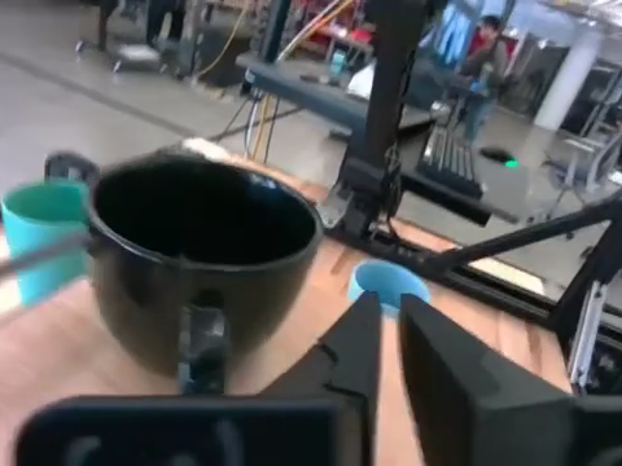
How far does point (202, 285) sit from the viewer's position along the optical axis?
0.657 ft

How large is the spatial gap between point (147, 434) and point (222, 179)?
24.2 centimetres

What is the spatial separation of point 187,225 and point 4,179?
2.380 metres

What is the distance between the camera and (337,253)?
66.0cm

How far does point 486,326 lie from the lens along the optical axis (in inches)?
23.46

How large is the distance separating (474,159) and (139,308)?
105.0 centimetres

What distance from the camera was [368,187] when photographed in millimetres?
627

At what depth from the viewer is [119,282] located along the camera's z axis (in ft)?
0.677

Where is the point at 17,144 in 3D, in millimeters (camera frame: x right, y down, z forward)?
(-1621, -492, 2486)

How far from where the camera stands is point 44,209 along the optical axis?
39.3cm

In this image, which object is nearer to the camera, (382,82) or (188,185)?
(188,185)

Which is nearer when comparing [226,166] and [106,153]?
[226,166]

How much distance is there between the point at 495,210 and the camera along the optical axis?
2.850ft

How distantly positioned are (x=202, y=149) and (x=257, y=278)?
693 mm

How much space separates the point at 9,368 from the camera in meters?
0.372

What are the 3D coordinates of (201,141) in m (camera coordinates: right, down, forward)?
(-0.223, -0.188, 0.892)

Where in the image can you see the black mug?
(198, 264)

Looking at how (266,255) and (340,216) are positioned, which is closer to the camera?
(266,255)
